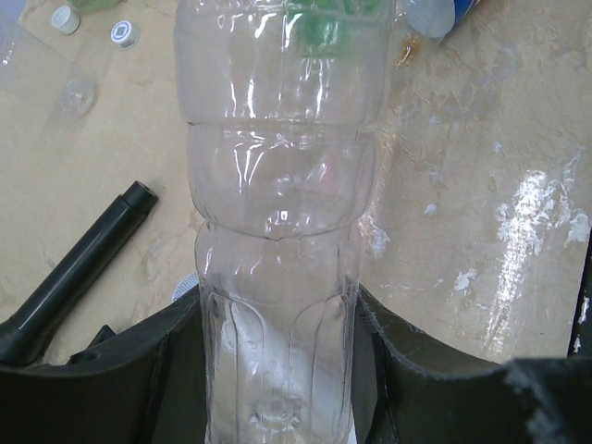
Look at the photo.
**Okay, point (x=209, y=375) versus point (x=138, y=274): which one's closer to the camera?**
point (x=209, y=375)

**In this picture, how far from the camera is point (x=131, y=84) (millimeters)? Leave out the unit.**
407

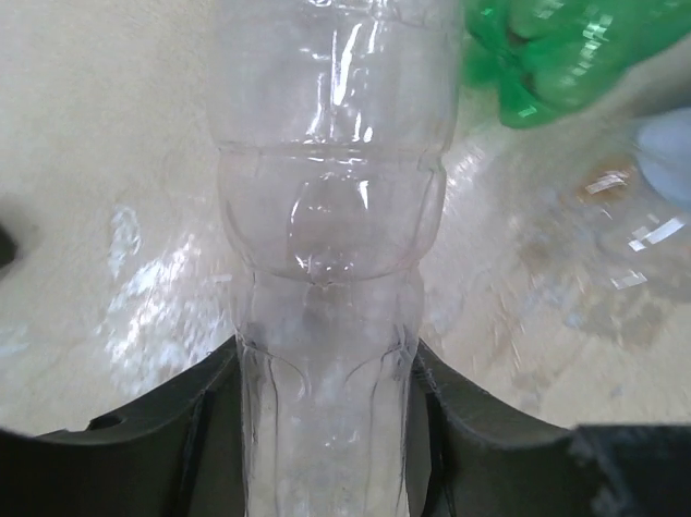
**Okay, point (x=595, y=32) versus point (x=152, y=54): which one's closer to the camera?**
point (x=595, y=32)

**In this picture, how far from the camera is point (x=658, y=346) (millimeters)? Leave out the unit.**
227

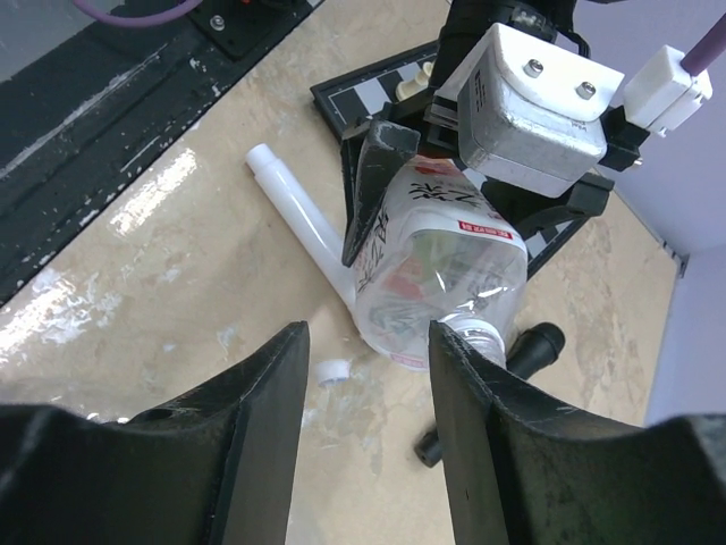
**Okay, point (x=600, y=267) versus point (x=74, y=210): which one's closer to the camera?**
point (x=74, y=210)

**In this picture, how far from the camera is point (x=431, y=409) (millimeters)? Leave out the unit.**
474

